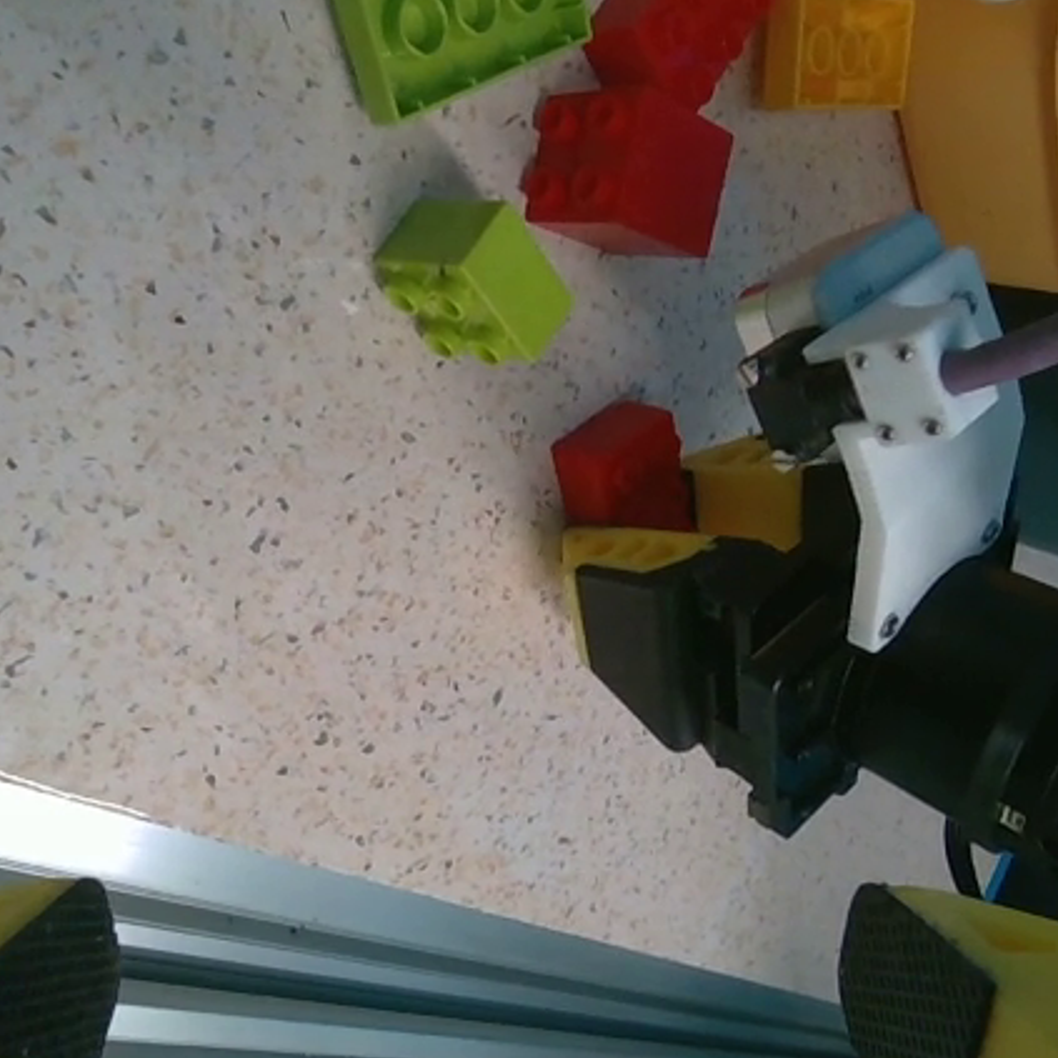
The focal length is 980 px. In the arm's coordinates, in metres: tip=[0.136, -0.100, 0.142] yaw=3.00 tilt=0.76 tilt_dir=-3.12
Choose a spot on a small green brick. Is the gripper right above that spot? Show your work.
Small green brick: at (461, 263)
Going straight down, the gripper lands at: (2, 571)
Offset right in the picture ≈ 0.091 m
Offset up in the picture ≈ 0.054 m
Picture right, in the arm's axes = (cos(yaw), sin(yaw)) = (cos(3.00), sin(3.00)) = (-0.990, 0.141)
Picture up, in the arm's axes = (-sin(yaw), cos(yaw)) = (-0.141, -0.990)
Move = offset right × picture right + offset up × picture up = 0.091 × (-0.990, 0.141) + 0.054 × (-0.141, -0.990) = (-0.098, -0.041) m
Target = tip + move = (0.136, -0.100) + (-0.098, -0.041) = (0.038, -0.141) m
Length of the move = √((-0.098)² + (-0.041)²) = 0.106 m
Lined up (within 0.02 m)? 0.106 ≥ 0.02, so no
